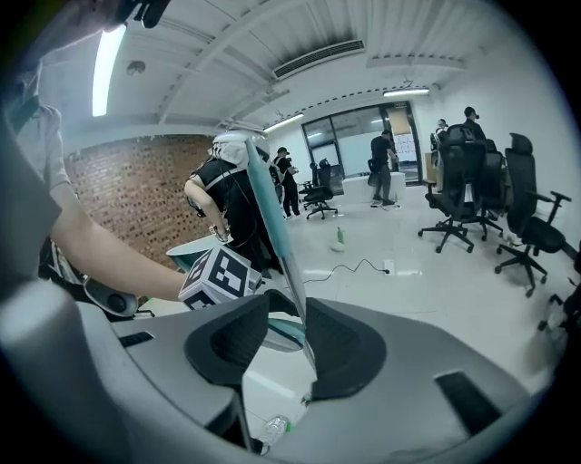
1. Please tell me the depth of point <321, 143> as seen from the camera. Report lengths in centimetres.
392.0 centimetres
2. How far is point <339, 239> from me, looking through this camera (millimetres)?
1634 millimetres
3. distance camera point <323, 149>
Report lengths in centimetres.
397.7 centimetres
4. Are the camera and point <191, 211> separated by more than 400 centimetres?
No
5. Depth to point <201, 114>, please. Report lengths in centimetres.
203.4 centimetres
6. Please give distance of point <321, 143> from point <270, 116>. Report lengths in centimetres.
179.5 centimetres
